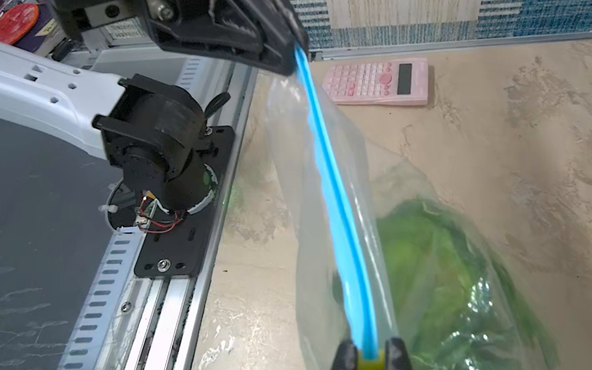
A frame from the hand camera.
### depth of point (217, 125)
[cm] Leave out the unit.
55.2

### depth of point (276, 1)
[cm] Leave out the unit.
13.0

### depth of the pink calculator at pixel (380, 81)
[cm] Leave out the unit.
51.2

### depth of point (208, 40)
[cm] Leave out the unit.
15.9

### depth of point (39, 365)
[cm] Leave out the unit.
42.6

### depth of point (445, 31)
[cm] Leave out the unit.
59.9

